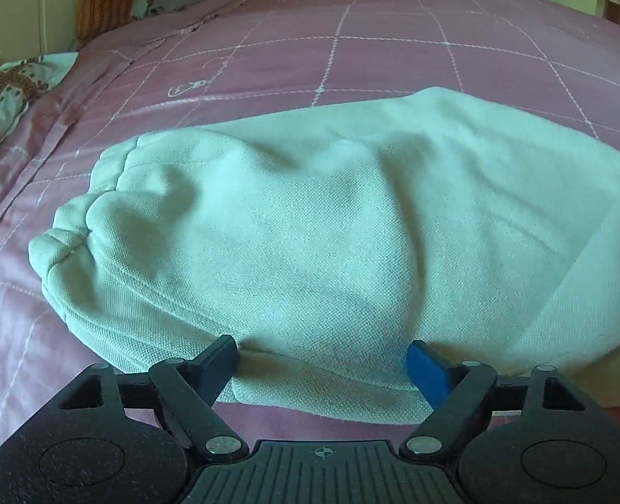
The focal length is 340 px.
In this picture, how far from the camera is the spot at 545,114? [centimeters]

It's 26.0 centimeters away.

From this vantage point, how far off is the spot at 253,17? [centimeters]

Its depth is about 54.2 centimeters.

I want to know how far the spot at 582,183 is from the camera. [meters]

I'd estimate 0.191 meters.

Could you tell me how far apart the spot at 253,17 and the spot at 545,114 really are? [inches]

I get 21.4 inches.

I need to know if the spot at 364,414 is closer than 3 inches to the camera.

No

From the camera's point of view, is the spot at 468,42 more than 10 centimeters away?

Yes

